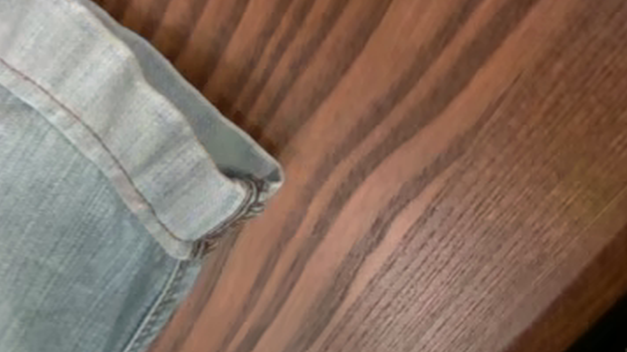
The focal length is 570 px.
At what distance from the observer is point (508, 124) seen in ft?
0.545

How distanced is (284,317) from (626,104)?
126 mm

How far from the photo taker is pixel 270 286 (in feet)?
0.631

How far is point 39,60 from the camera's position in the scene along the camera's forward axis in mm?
147

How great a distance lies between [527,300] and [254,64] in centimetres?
12.3

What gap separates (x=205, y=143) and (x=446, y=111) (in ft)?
0.223

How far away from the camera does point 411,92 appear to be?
6.35 inches

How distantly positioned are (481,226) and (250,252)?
0.245ft

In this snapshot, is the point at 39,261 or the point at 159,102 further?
the point at 39,261

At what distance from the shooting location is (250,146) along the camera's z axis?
0.509ft

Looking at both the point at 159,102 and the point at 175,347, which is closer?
the point at 159,102

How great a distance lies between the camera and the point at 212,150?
0.495ft

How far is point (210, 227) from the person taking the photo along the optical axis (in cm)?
15.3

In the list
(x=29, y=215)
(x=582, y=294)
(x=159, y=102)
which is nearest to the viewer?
(x=159, y=102)

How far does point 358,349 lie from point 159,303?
0.247 feet

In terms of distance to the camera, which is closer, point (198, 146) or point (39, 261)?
point (198, 146)

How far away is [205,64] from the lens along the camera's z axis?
15.6cm

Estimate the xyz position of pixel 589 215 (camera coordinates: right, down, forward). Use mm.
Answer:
(87, 13, 181)

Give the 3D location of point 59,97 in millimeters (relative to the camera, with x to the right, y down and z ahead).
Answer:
(-67, -21, 150)

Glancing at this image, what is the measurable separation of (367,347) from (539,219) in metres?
0.076

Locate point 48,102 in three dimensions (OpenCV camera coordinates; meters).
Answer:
(-0.071, -0.019, 0.152)

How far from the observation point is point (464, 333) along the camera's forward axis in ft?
0.670

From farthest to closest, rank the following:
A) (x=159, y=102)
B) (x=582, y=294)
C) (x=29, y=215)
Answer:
(x=582, y=294) → (x=29, y=215) → (x=159, y=102)
